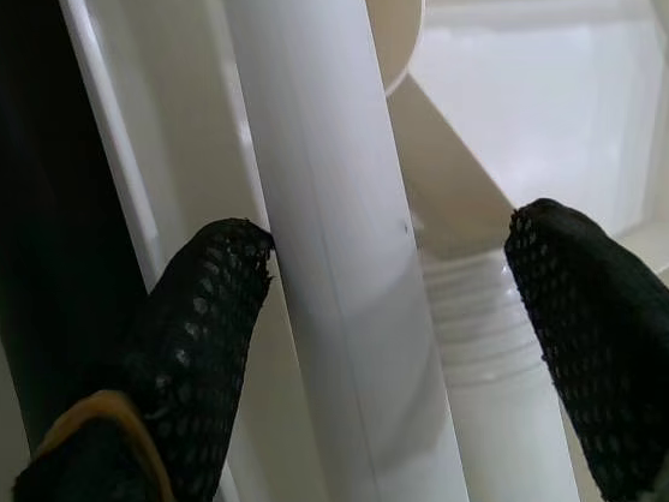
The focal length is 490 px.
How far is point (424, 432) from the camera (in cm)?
9.1
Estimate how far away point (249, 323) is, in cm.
8.5
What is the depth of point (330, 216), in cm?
7.9
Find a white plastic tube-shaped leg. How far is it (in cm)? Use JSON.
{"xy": [335, 198], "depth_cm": 8.0}
